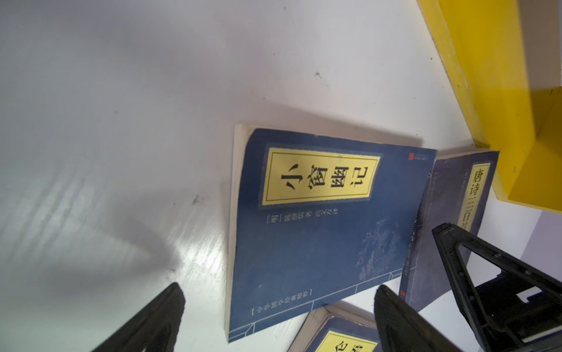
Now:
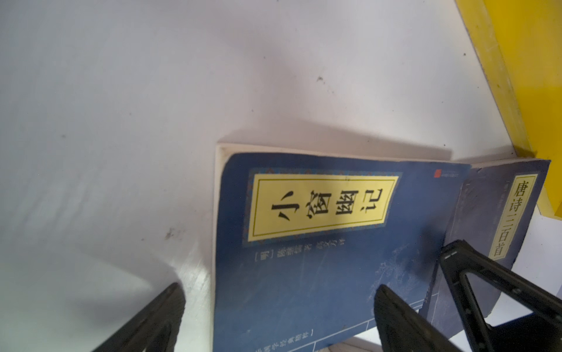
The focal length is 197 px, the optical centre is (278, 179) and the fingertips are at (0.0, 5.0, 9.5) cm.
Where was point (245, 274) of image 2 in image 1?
[259, 235]
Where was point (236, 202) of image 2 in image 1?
[255, 171]
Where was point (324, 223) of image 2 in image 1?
[321, 194]
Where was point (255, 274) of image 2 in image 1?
[266, 235]
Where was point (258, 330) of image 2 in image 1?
[267, 286]
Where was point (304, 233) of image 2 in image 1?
[306, 202]
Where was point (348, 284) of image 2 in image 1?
[340, 249]
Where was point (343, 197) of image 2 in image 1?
[336, 172]
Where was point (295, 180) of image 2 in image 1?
[299, 155]
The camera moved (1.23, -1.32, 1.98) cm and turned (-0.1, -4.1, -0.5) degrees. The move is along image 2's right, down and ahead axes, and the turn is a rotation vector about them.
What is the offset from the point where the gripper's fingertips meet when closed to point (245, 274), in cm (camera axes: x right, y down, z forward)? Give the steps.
Match in image 1: (259, 235)
Lens distortion: small
With the camera's turn undone = (259, 235) rotated by (0.1, 4.1, 0.5) degrees = (273, 234)
Disparity in y = 234 − 274 = -40 px
Pixels from centre = 234 − 179 = 55 px
Depth = (focal length × move down − pixels from centre × move ahead) ÷ disparity = (197 × (-1.32) − 55 × 1.98) ÷ (-40) = (-260.04 − 108.9) ÷ (-40) = -368.94 ÷ (-40) = 9.2 cm
Right of the camera ≈ -1.5 cm
Down from the camera ≈ 4.1 cm
Offset = (right, down, depth) − fingertips = (-1.5, 4.1, 9.2) − (0.0, 5.0, 9.5) = (-1.5, -0.9, -0.3) cm
Would the fingertips close on that exact spot? yes
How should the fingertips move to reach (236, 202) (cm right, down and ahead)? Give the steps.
Match in image 1: (255, 171)
Lens distortion: small
With the camera's turn undone = (255, 171) rotated by (0.1, 4.1, 0.5) degrees = (269, 171)
Disparity in x = 269 − 236 = 33 px
Pixels from centre = 269 − 278 = -9 px
Depth = (focal length × move right − pixels from centre × move ahead) ÷ disparity = (197 × 1.23 − (-9) × 1.98) ÷ 33 = (242.31 − (-17.82)) ÷ 33 = 260.13 ÷ 33 = 7.9 cm
Right of the camera = (x − centre x) × depth ÷ focal length = (236 − 278) × 7.9 ÷ 197 = -1.7 cm
Down from the camera = (y − centre y) × depth ÷ focal length = (202 − 179) × 7.9 ÷ 197 = 0.9 cm
Offset = (right, down, depth) − fingertips = (-1.7, 0.9, 7.9) − (0.0, 5.0, 9.5) = (-1.7, -4.1, -1.6) cm
Would the fingertips close on that exact spot? no
